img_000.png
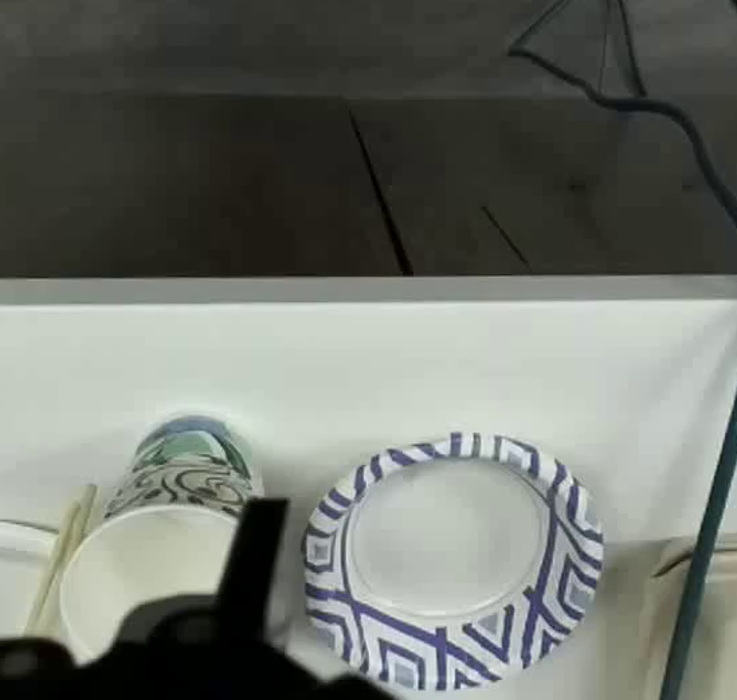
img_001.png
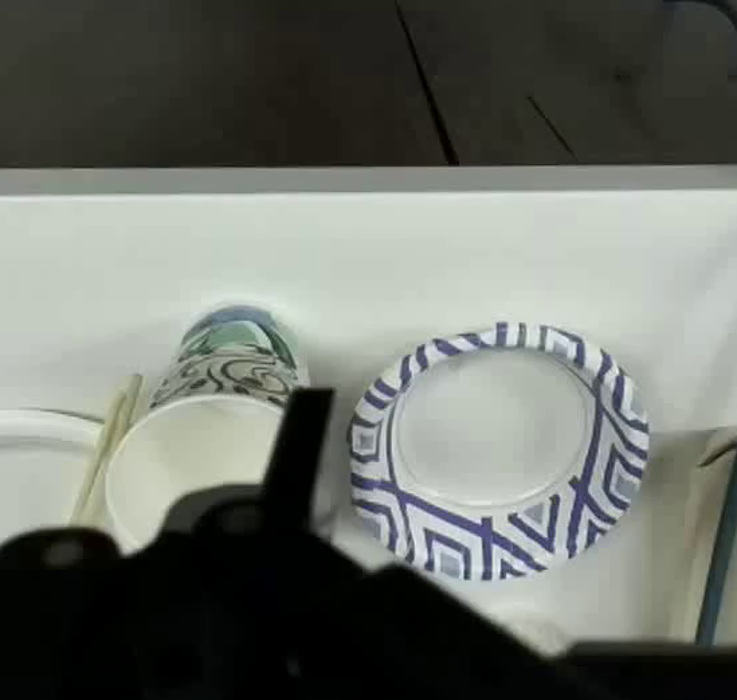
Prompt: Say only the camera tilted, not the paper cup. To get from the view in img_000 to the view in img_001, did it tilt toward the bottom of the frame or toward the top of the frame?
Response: toward the bottom of the frame

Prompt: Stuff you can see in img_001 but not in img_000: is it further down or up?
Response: down

